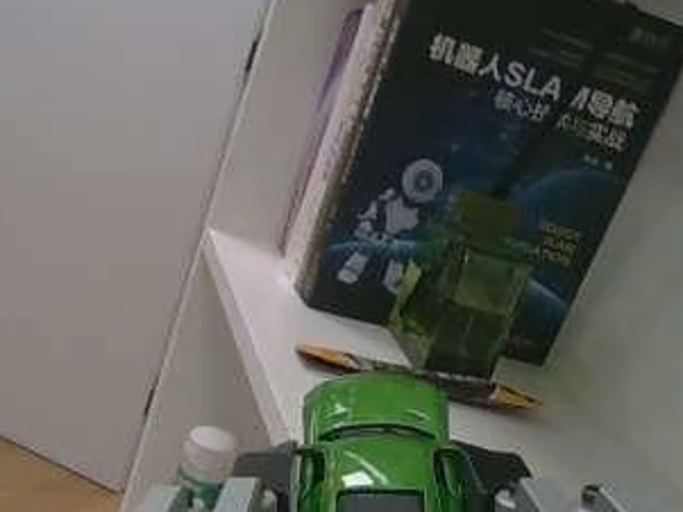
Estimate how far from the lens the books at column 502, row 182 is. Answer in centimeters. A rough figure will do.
56 cm
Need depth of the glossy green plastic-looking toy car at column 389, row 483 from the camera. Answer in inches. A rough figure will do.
8 in
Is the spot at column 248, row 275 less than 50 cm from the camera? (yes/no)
no
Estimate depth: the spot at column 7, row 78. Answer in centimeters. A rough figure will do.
224 cm
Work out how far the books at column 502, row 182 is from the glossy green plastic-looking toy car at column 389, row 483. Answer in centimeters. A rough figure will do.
39 cm
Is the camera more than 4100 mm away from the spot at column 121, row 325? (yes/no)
no
